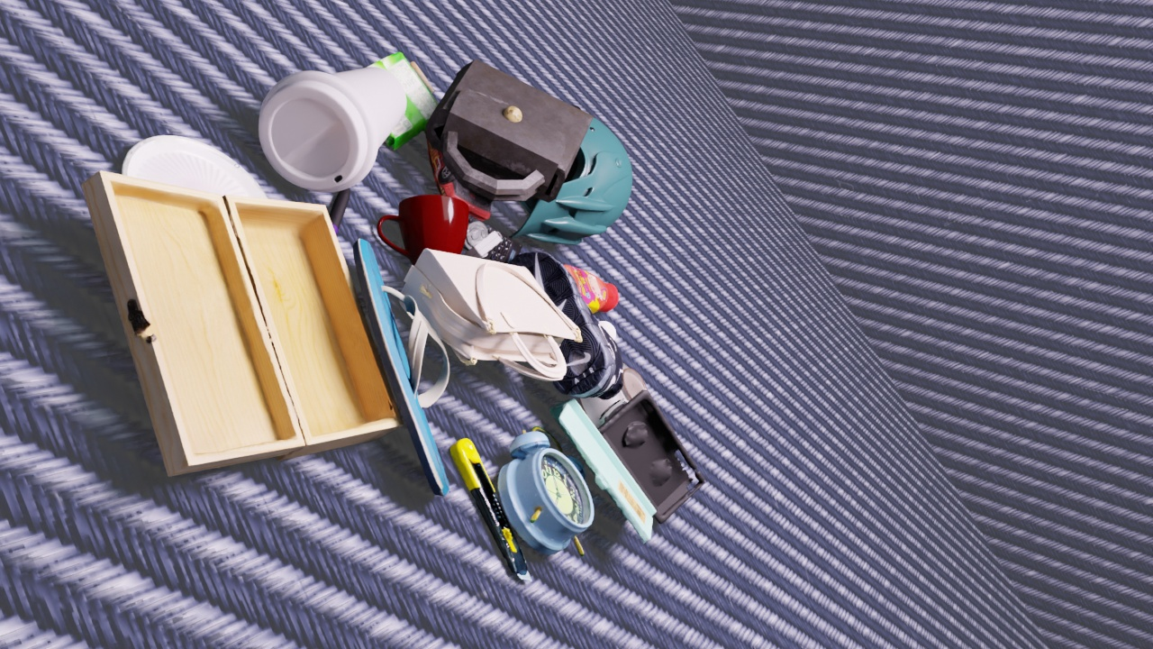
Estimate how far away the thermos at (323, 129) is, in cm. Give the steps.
Edge pixels: (259, 115), (404, 115)
Actual span across the view ≈ 17.1 cm
Span in pixels = 404 - 259 = 145 px
Focal length ≈ 830 px
Depth = focal length · actual span / span in pixels = 830 · 17.1 / 145 = 97.9 cm
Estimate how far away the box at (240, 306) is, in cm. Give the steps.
Edge pixels: (107, 171), (196, 472)
Actual span across the view ≈ 28.0 cm
Span in pixels = √((196 - 107)² + (472 - 171)²) = 314 px
Depth = focal length · actual span / span in pixels = 830 · 28.0 / 314 = 74.0 cm
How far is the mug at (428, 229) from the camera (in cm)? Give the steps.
Edge pixels: (375, 227), (467, 227)
Actual span across the view ≈ 11.3 cm
Span in pixels = 467 - 375 = 92 px
Depth = focal length · actual span / span in pixels = 830 · 11.3 / 92 = 101.9 cm
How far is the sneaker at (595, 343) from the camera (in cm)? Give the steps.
Edge pixels: (545, 252), (599, 398)
Actual span across the view ≈ 21.6 cm
Span in pixels = √((599 - 545)² + (398 - 252)²) = 156 px
Depth = focal length · actual span / span in pixels = 830 · 21.6 / 156 = 114.9 cm
